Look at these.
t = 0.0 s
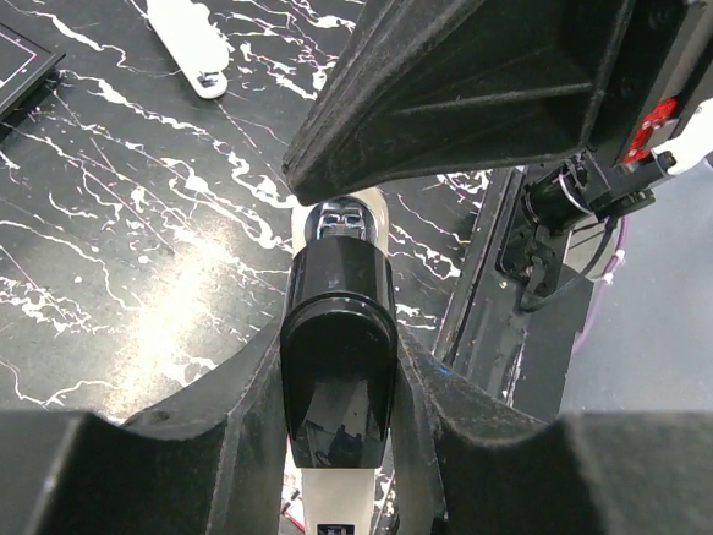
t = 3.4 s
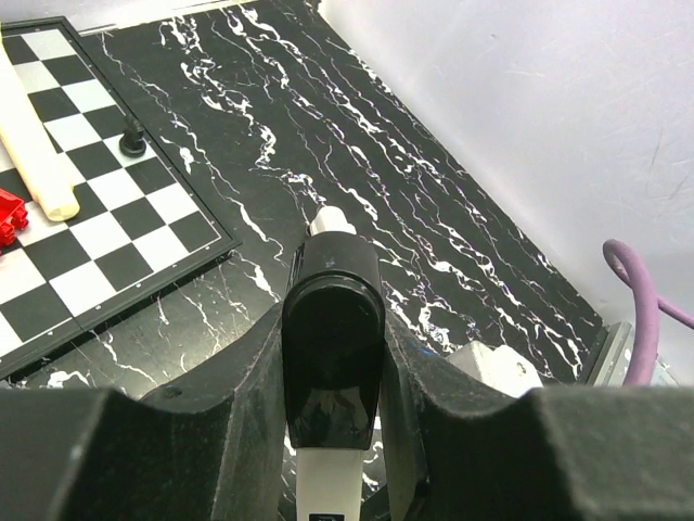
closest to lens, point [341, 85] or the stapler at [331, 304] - The stapler at [331, 304].
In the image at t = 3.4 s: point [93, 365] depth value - 341 mm.
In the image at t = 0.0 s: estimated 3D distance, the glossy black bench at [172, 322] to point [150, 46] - 262 mm.
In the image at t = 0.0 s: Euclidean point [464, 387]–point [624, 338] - 509 mm.
